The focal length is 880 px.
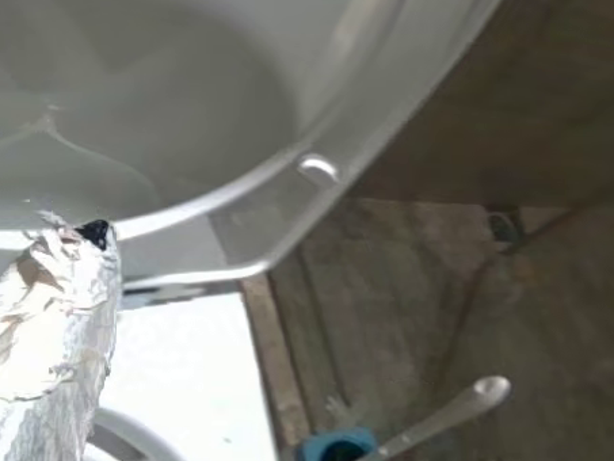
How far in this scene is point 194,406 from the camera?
1.950 feet

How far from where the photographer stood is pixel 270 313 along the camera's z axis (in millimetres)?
1104

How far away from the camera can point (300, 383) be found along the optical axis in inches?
42.06

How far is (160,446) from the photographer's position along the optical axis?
567 millimetres

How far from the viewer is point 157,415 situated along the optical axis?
22.73 inches

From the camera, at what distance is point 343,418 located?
99.8 centimetres

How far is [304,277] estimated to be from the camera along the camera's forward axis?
1.057 metres

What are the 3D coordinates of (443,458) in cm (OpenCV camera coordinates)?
(14.0, 23.9, 90.1)

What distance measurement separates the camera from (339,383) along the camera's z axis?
3.302 ft

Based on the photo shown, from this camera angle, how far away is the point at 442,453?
905mm
